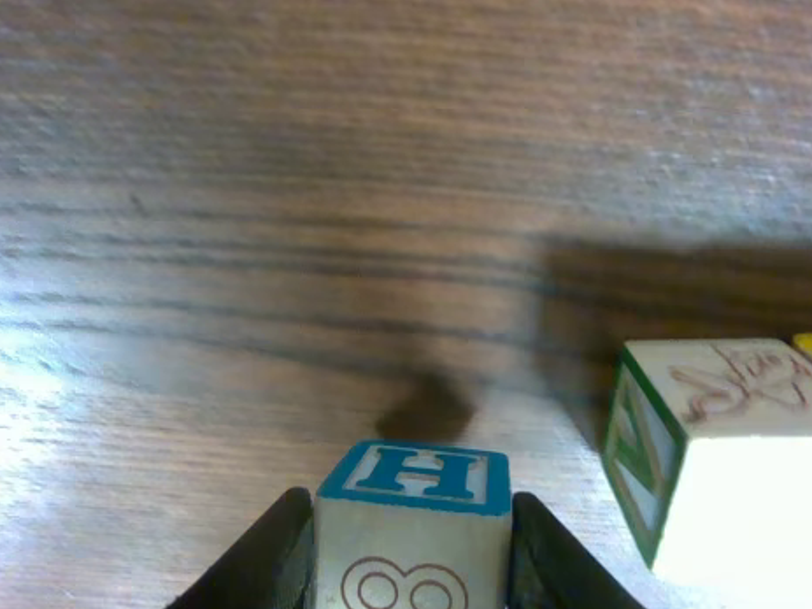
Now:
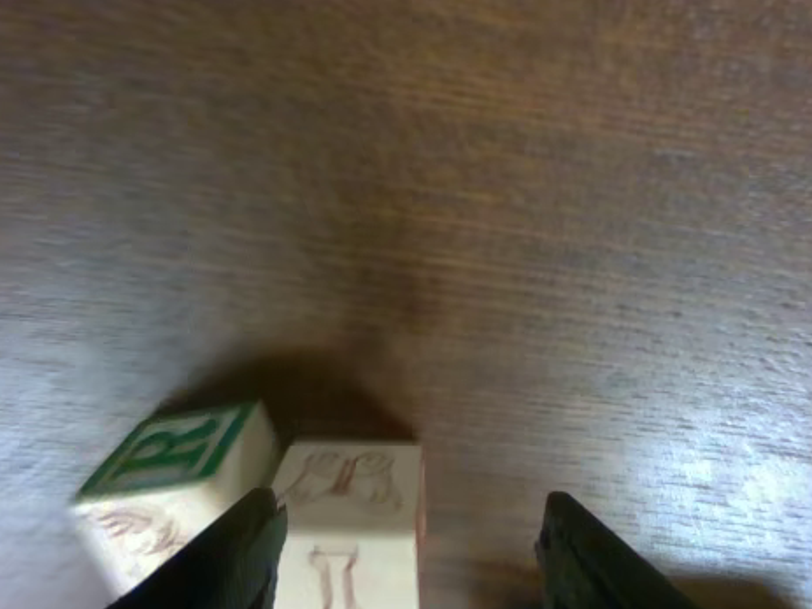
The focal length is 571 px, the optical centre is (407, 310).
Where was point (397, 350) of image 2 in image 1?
out of view
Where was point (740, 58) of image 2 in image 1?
out of view
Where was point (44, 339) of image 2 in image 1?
out of view
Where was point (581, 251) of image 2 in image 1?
out of view
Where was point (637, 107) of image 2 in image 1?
out of view
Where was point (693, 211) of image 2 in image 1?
out of view
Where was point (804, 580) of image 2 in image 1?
out of view
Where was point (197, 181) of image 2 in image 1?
out of view
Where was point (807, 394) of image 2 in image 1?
out of view
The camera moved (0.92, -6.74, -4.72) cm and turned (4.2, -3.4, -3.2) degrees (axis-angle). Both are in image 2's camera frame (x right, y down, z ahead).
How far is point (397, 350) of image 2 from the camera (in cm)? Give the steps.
Match in image 1: out of view, so can't triangulate
Estimated depth ≈ 12.4 cm
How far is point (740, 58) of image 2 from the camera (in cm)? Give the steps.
Match in image 1: out of view, so can't triangulate
Estimated depth ≈ 9.9 cm
